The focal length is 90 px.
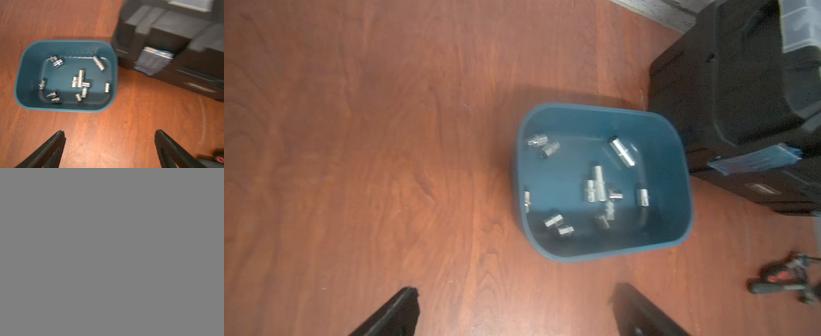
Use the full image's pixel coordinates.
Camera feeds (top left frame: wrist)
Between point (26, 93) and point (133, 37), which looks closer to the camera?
point (133, 37)

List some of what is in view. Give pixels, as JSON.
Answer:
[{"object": "box", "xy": [61, 109]}]

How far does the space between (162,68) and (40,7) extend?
470 mm

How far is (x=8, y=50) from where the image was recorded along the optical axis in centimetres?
31.8

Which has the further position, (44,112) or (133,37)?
(44,112)

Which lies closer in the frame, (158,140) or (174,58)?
(158,140)

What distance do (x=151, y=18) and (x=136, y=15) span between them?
1.9 centimetres

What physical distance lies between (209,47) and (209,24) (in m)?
0.025

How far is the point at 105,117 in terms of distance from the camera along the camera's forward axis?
0.266 meters

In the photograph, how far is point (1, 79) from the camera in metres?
0.296

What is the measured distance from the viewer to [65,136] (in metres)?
0.261

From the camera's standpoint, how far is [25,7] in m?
0.352

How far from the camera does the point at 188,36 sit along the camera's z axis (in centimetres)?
11.6

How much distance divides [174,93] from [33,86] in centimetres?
40.7

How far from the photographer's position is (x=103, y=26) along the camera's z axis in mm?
325

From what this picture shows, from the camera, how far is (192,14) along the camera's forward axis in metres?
0.113

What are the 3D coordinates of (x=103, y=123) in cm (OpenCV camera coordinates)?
(-2.5, 10.2, 26.4)

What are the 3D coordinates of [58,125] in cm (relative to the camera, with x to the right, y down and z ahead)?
(-15.1, 11.0, 26.7)
